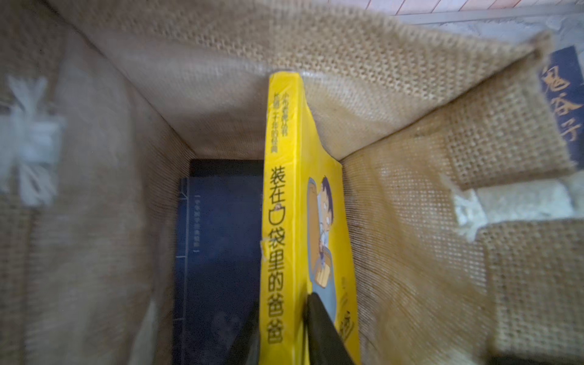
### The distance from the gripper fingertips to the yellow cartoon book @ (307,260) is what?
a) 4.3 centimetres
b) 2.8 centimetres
b)

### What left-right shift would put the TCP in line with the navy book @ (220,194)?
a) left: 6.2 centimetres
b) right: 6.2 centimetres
a)

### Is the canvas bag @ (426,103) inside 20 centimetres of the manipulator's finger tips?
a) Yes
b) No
a)

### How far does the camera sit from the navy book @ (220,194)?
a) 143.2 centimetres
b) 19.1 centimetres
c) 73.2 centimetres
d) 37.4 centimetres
b)

